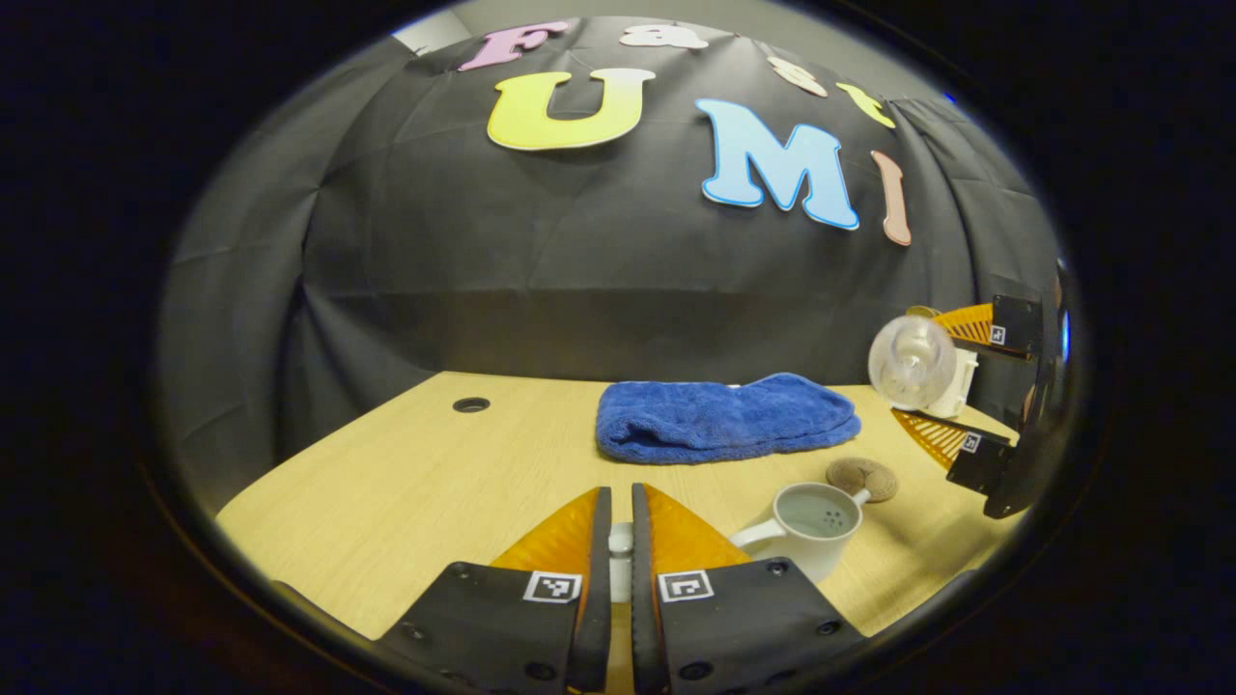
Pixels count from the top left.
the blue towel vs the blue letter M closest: the blue towel
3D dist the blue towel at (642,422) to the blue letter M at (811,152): 29.1 inches
